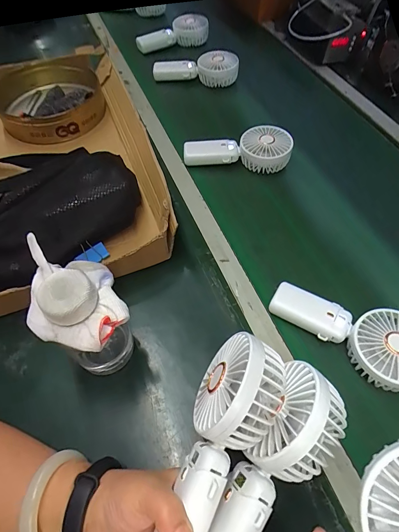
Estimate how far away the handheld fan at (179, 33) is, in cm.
85.1
